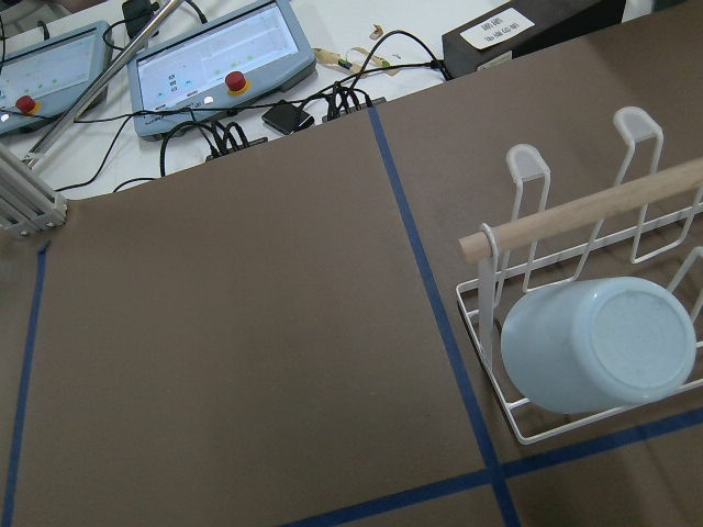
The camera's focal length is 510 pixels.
In camera coordinates, point column 390, row 134 has a depth of 0.547 m.
In camera coordinates, point column 265, row 286 has a depth of 0.484 m.
In camera coordinates, point column 637, row 127 has a depth of 0.292 m.
In camera coordinates, point column 636, row 396 has a depth of 0.221 m.
In camera coordinates, point column 155, row 113 has a depth of 0.776 m.
